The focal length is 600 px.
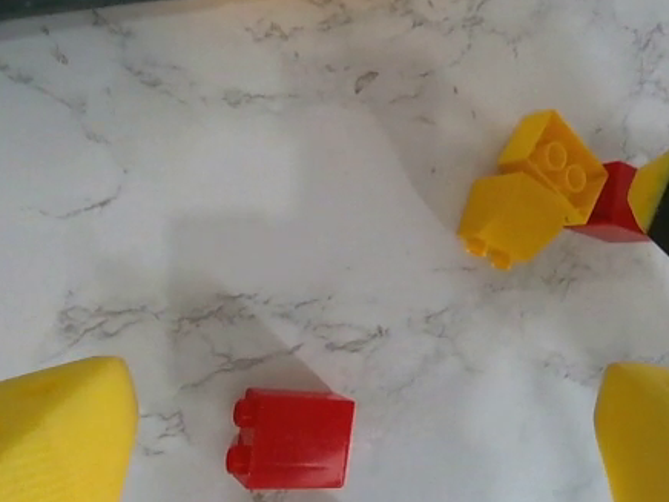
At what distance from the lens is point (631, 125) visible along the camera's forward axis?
0.331 metres

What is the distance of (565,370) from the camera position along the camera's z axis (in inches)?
11.87

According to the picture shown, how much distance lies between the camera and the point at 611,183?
28.3 centimetres

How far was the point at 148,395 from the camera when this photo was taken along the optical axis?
0.211 meters

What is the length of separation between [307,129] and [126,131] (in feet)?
0.226

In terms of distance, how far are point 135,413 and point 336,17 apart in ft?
0.636

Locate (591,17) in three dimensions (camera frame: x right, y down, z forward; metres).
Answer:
(0.143, -0.129, 0.317)

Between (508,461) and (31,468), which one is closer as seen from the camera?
(31,468)

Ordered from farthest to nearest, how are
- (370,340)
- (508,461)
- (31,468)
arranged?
(508,461), (370,340), (31,468)

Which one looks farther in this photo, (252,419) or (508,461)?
(508,461)

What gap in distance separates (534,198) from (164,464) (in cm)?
17.7

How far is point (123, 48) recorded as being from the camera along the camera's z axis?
0.681 feet

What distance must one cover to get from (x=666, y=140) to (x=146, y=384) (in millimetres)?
315

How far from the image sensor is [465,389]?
0.273 m

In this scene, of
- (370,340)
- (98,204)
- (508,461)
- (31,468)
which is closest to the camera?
(31,468)

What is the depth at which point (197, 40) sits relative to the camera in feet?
0.719

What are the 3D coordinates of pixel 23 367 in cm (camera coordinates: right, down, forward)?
(-9.7, 3.6, 19.5)

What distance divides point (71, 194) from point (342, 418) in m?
0.124

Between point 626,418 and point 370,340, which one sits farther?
point 370,340

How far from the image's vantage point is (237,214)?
0.226 m

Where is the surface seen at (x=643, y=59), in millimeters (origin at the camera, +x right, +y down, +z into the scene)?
(183, -113, 338)

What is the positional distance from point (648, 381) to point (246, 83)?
18.5 centimetres

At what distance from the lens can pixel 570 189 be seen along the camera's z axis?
0.277m
